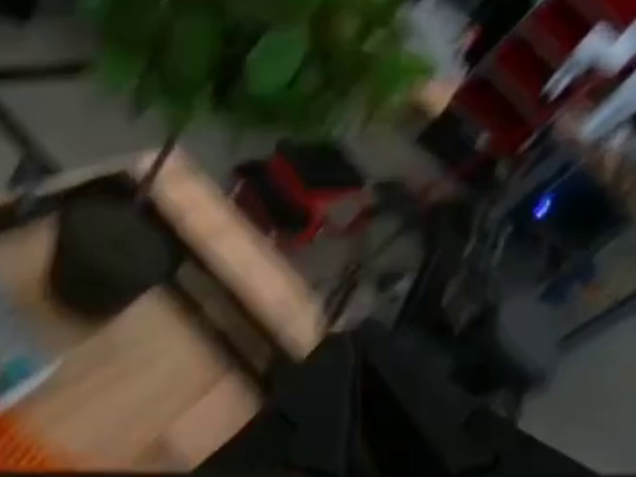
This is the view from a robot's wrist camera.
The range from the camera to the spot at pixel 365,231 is 2662 mm.
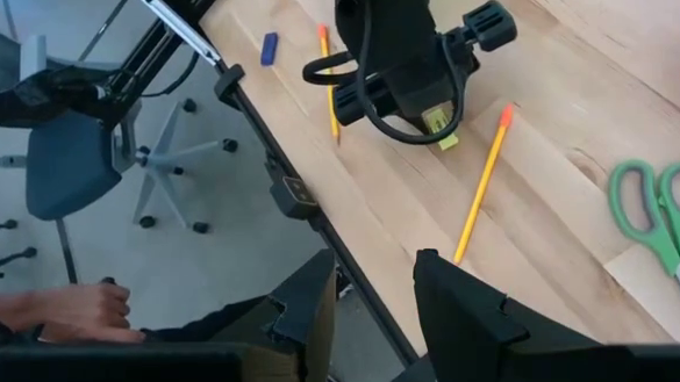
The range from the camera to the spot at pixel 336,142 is 494 mm.
